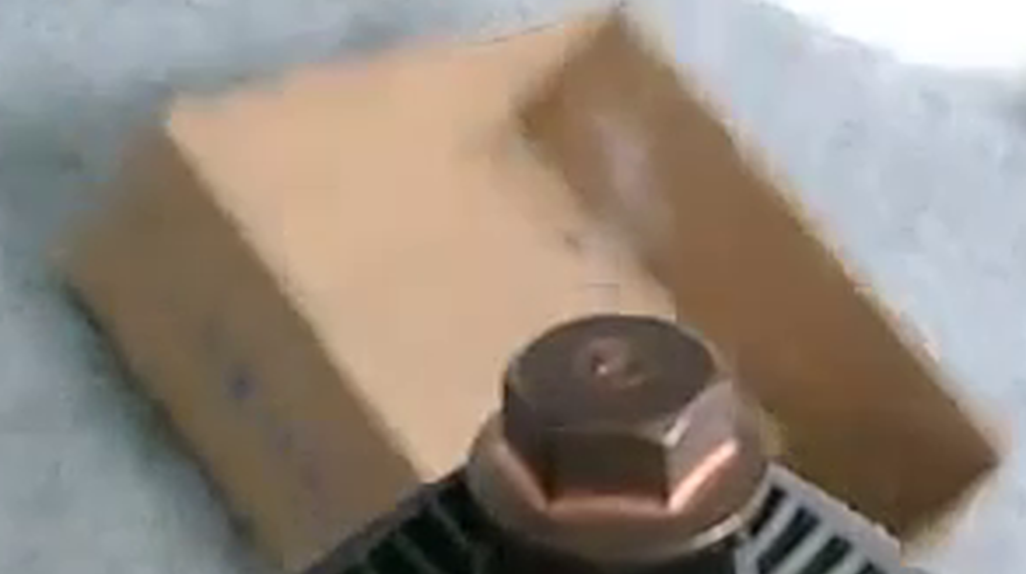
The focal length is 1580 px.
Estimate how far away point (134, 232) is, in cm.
29.9
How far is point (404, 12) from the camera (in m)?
0.447
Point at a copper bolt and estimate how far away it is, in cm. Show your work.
Pixel: (614, 421)
Edge pixels: (503, 400), (762, 487)
Size in pixels = sqrt((762 - 503)^2 + (487 - 400)^2) = 273 px
Physical size: about 2.0 cm
Depth = focal length * physical size / size in pixels = 1580 * 2.0 / 273 = 11.6 cm
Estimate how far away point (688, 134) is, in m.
0.405
